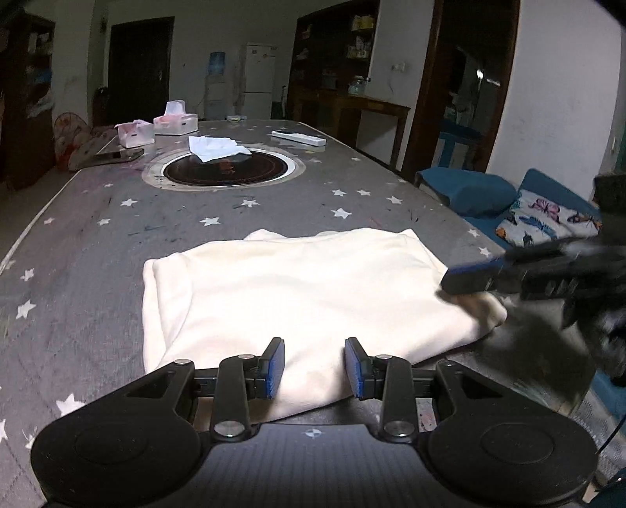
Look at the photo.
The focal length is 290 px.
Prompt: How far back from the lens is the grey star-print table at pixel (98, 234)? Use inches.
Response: 10.8 inches

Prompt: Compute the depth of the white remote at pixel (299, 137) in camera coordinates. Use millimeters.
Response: 707 millimeters

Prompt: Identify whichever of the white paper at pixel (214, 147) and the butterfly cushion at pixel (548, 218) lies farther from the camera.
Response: The butterfly cushion

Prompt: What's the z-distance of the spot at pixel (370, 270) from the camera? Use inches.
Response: 9.6 inches

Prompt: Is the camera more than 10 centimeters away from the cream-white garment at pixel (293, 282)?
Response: Yes

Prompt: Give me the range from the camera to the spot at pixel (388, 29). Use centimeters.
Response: 207.4 centimeters

